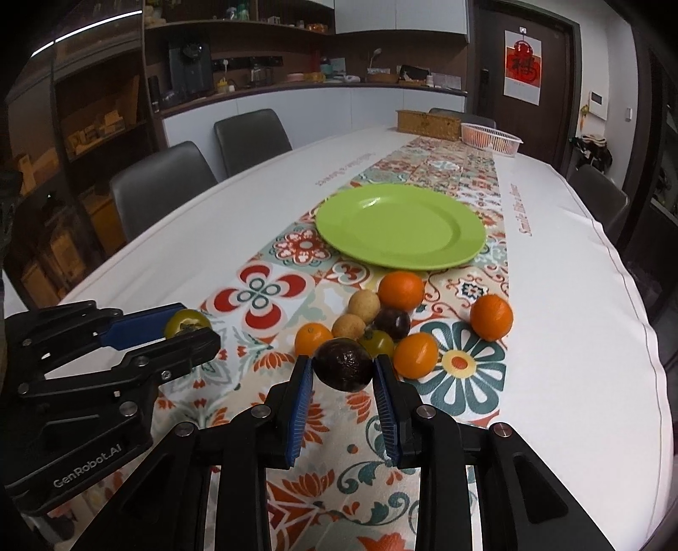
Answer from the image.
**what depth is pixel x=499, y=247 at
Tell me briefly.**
About 12.0 inches from the camera.

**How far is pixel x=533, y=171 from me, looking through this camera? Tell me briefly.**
25.2 inches or so.

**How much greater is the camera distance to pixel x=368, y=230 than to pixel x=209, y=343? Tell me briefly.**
8.2 inches, approximately.

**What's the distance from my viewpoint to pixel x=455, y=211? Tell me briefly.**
Roughly 13.5 inches.

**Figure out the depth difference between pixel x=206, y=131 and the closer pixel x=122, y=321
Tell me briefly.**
Roughly 29.3 inches.

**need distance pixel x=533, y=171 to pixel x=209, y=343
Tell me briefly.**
approx 38.7 inches

